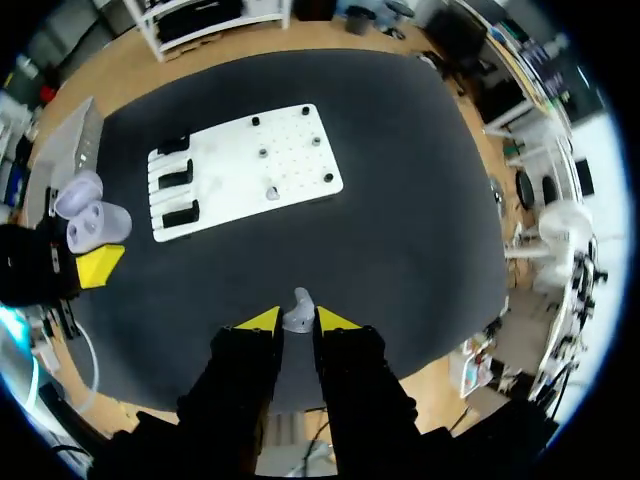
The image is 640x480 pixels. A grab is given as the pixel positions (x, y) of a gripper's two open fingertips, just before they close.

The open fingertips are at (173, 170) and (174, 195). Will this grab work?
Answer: Yes

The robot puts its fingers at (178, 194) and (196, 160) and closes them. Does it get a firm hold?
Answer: Yes

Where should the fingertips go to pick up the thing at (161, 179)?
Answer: [[179, 167], [181, 192]]

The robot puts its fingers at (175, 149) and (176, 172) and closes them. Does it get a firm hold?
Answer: No

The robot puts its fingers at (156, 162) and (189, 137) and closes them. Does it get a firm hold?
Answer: No

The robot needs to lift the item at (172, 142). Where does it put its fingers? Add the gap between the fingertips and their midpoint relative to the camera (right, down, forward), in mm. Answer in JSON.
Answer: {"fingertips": [[177, 136], [178, 158]], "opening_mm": 43, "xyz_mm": [-206, -138, 271]}

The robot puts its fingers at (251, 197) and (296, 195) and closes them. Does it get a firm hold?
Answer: Yes

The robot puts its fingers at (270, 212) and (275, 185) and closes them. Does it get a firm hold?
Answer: Yes

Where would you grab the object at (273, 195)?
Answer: [[259, 202], [286, 195]]

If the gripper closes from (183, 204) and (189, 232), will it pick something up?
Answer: Yes

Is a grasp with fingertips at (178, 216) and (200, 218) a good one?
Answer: No

